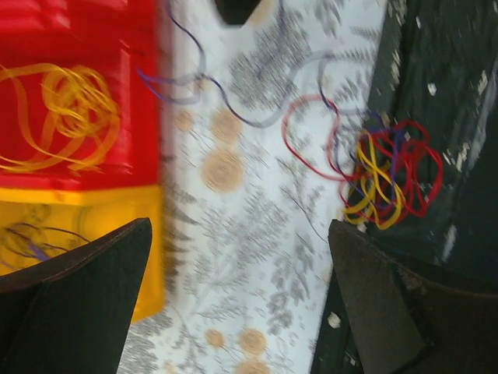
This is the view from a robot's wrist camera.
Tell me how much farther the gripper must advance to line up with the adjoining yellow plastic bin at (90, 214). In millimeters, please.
Estimated 95 millimeters.
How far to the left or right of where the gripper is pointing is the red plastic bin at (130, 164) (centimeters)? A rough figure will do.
It comes to 9 centimeters left.
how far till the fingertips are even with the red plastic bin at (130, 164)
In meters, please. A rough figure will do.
That'd be 0.09 meters.
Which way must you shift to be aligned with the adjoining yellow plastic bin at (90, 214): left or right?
For the adjoining yellow plastic bin at (90, 214), it's left.
